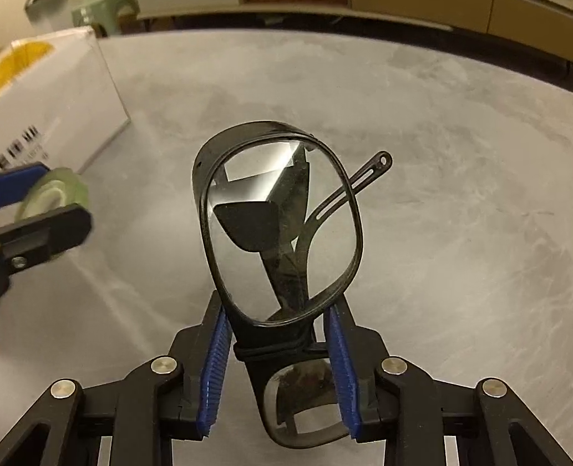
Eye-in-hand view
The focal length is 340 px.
What's the camera-distance offset of the point at (x=119, y=269) beyond the point at (x=417, y=398)? (Unit: inches) Round it. 7 in
Depth reading at the point at (x=465, y=300)? (Unit: inches) Round it. 8 in
Is the point at (x=455, y=196) or the point at (x=278, y=225) the nearer one? the point at (x=278, y=225)
